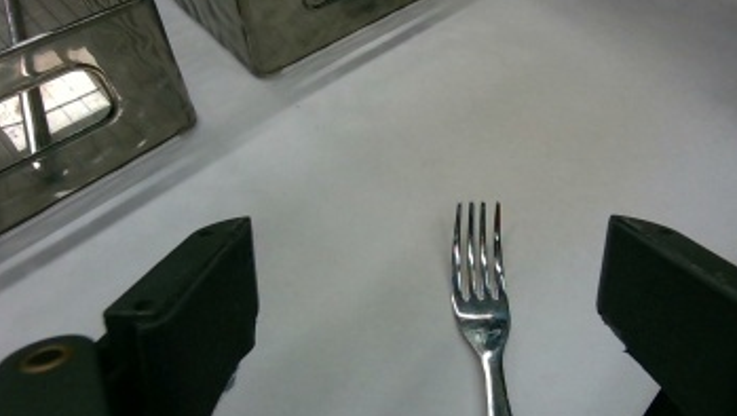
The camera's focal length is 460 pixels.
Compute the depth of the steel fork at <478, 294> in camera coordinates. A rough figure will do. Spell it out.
Twenty centimetres

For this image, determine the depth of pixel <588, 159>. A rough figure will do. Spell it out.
Twenty-four centimetres

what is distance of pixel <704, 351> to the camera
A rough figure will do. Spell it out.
Seven centimetres

